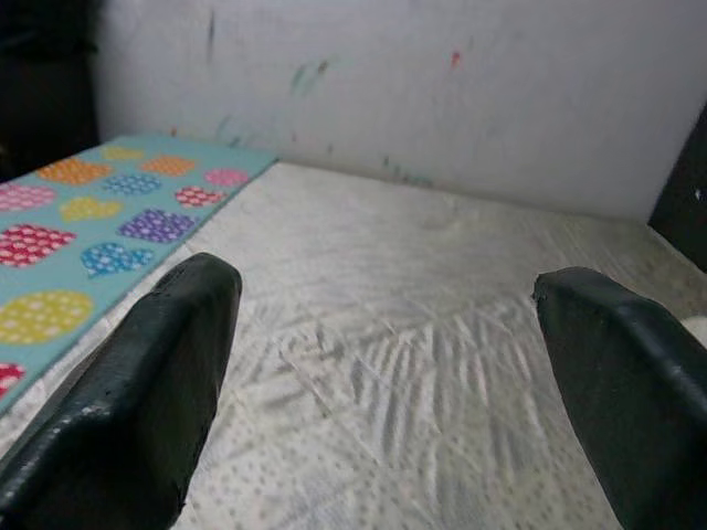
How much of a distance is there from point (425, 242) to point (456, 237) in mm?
95

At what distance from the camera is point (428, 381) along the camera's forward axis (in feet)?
2.123

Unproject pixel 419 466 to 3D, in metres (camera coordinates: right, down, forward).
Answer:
(0.077, 0.240, 0.520)

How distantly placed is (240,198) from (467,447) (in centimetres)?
81.4

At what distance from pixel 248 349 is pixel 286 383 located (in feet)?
0.288

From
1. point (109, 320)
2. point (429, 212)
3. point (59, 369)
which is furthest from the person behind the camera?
point (429, 212)

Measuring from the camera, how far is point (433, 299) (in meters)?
0.845

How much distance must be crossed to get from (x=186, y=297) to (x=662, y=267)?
1.309 m

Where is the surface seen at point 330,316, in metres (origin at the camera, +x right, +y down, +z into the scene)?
(-0.037, 0.096, 0.754)

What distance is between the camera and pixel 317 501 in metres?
0.467

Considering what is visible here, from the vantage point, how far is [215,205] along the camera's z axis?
106.8cm

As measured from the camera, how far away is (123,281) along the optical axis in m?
0.762

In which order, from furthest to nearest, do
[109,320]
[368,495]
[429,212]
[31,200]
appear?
1. [429,212]
2. [31,200]
3. [109,320]
4. [368,495]

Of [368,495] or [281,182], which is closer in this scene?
[368,495]

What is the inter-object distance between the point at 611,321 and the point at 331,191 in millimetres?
1210

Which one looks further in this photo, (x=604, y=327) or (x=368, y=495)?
(x=368, y=495)

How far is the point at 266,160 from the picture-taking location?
1.390m

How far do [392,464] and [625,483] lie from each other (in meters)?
0.488

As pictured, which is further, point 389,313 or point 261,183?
point 261,183

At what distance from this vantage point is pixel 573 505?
0.506m

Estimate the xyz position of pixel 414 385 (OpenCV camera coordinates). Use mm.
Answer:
(87, 179, 637)

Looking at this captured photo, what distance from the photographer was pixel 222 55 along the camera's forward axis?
1338 millimetres

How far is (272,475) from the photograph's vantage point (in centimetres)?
48.6
